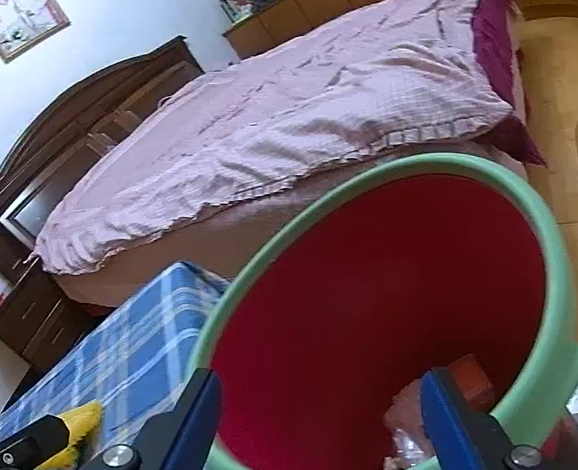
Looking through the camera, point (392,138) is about 59.9 centimeters away.
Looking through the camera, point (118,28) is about 254.9 centimeters away.
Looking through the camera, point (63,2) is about 220.9 centimeters away.
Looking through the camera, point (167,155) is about 161.9 centimeters away.
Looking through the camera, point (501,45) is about 99.1 centimeters away.
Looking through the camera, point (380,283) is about 34.6 centimeters away.
